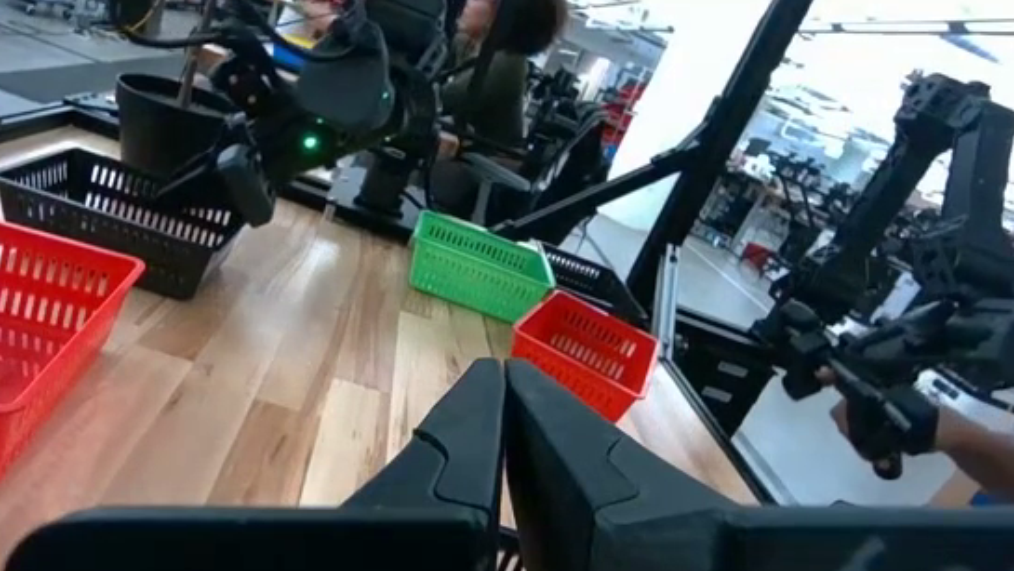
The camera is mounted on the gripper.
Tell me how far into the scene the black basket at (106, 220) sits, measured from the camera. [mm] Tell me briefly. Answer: Maybe 435 millimeters.
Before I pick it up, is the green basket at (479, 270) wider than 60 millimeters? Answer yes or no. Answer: Yes.
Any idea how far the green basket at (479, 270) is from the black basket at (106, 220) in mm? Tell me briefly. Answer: About 342 millimeters.
